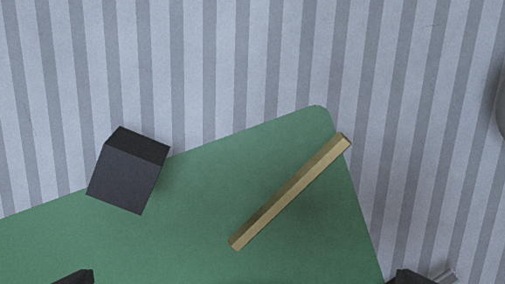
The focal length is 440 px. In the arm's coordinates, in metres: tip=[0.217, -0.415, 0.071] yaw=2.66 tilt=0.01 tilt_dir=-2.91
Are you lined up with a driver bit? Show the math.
Driver bit: pixel (289, 190)
Where the gripper would land: (243, 188)
Error right in the image ≈ 0.022 m
Error up in the image ≈ 0.003 m
Image right, in the arm's axes = (cos(yaw), sin(yaw)) = (cos(2.66), sin(2.66)) = (-0.886, 0.463)
Image up, in the arm's axes = (-sin(yaw), cos(yaw)) = (-0.463, -0.886)
Move = error right * image right + error up * image up = 0.022 * (-0.886, 0.463) + 0.003 * (-0.463, -0.886) = (-0.021, 0.008) m
New position = tip + move = (0.217, -0.415) + (-0.021, 0.008) = (0.196, -0.407) m
Length of the move = sqrt((-0.021)^2 + 0.008^2) = 0.022 m
Lined up (within 0.02 m)? 0.022 >= 0.02, so no
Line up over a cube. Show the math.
Cube: pixel (127, 169)
Where the gripper would land: (243, 188)
Error right in the image ≈ -0.051 m
Error up in the image ≈ 0.022 m
Image right, in the arm's axes = (cos(yaw), sin(yaw)) = (cos(2.66), sin(2.66)) = (-0.886, 0.463)
Image up, in the arm's axes = (-sin(yaw), cos(yaw)) = (-0.463, -0.886)
Move = error right * image right + error up * image up = -0.051 * (-0.886, 0.463) + 0.022 * (-0.463, -0.886) = (0.035, -0.043) m
New position = tip + move = (0.217, -0.415) + (0.035, -0.043) = (0.252, -0.458) m
Length of the move = sqrt(0.035^2 + (-0.043)^2) = 0.055 m
Lined up before the move (within 0.02 m)? 0.055 >= 0.02, so no
